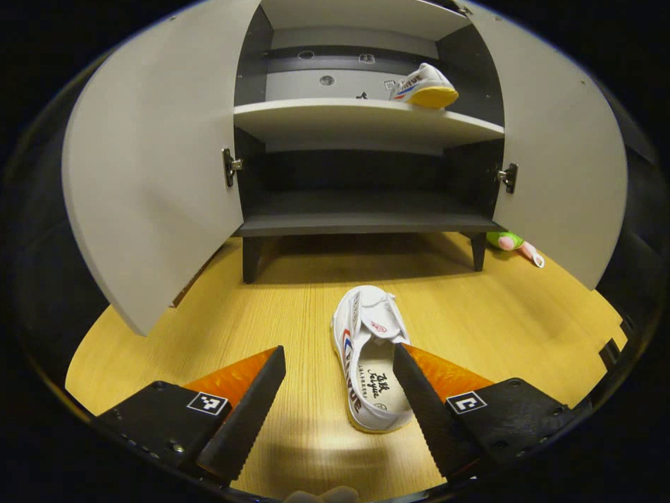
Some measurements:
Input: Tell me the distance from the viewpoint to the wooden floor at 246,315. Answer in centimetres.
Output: 32.1 centimetres.
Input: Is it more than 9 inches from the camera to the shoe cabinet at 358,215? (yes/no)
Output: Yes.
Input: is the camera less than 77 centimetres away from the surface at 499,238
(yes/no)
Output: Yes.
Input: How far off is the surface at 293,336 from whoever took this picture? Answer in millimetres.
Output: 287 millimetres.
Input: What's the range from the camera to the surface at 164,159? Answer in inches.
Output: 5.6 inches.
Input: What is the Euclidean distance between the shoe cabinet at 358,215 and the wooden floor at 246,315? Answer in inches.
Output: 10.1 inches.
